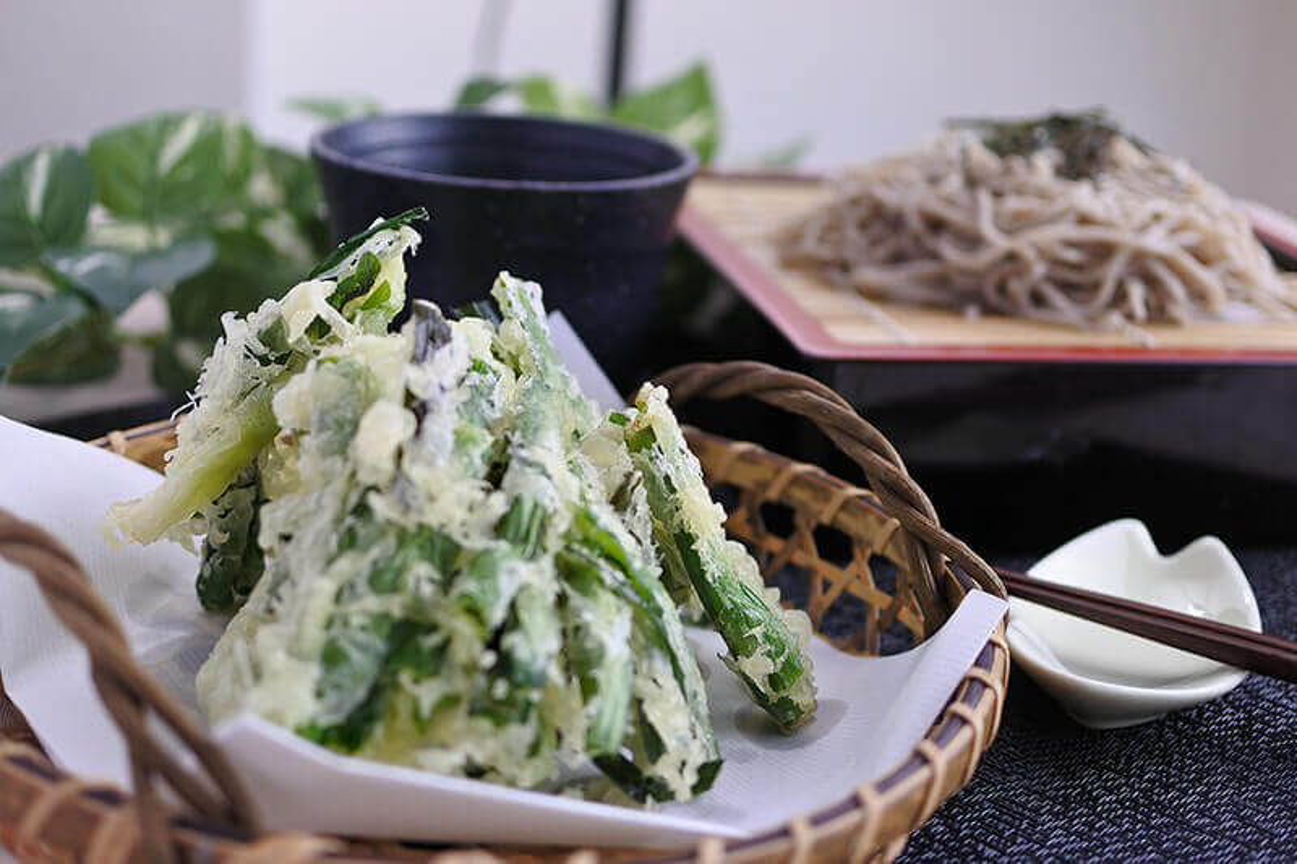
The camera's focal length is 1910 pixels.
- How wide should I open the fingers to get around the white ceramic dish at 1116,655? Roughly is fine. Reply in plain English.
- The real width of the white ceramic dish at 1116,655 is roughly 47mm.
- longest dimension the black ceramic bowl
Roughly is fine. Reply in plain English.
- Based on the photo, the length of the black ceramic bowl is estimated at 83mm.
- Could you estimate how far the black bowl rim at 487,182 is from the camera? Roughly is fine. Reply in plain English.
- The distance from the camera to the black bowl rim at 487,182 is 410mm.
